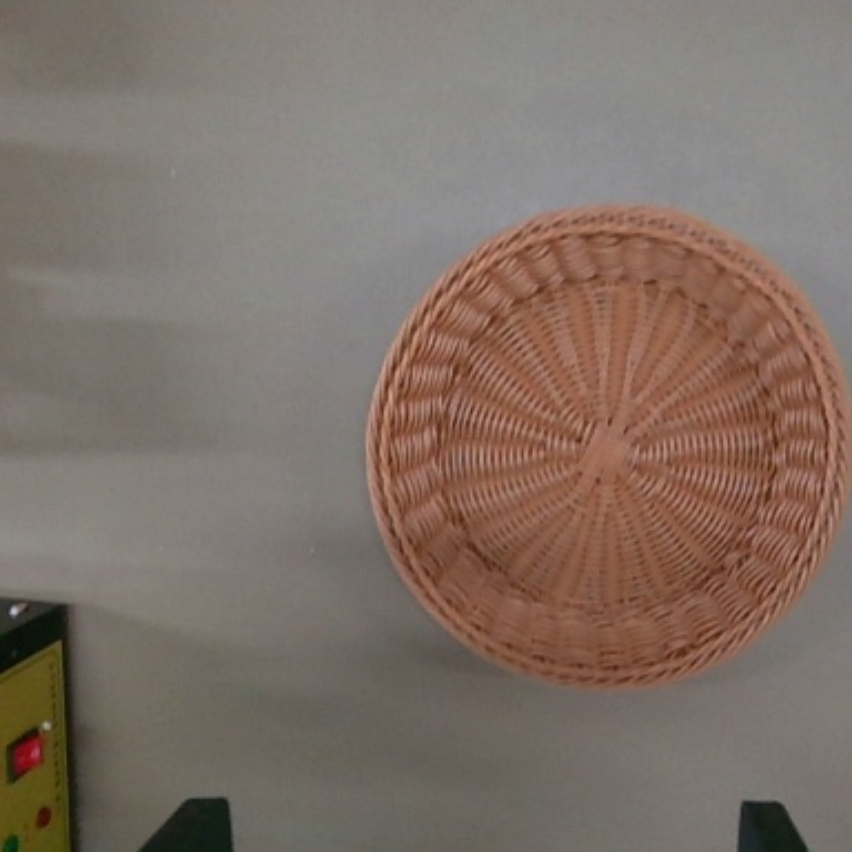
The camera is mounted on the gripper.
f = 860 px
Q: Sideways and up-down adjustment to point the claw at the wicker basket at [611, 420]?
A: 5 centimetres to the right, then 6 centimetres up
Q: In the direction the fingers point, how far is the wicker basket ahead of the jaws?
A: 41 centimetres
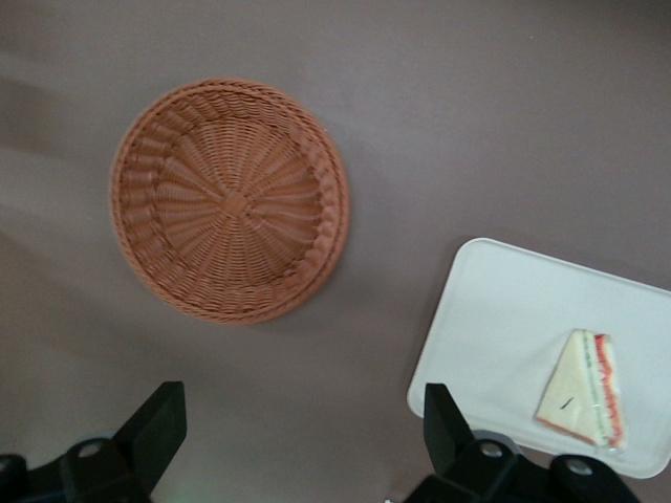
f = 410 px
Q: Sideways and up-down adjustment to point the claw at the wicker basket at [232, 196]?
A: 12 centimetres to the left, then 7 centimetres up
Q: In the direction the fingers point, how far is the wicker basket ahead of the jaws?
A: 38 centimetres
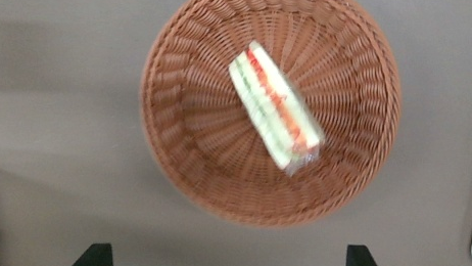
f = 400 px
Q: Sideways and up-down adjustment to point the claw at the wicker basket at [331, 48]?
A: 10 centimetres to the right, then 9 centimetres up
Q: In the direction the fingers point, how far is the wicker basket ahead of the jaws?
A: 33 centimetres
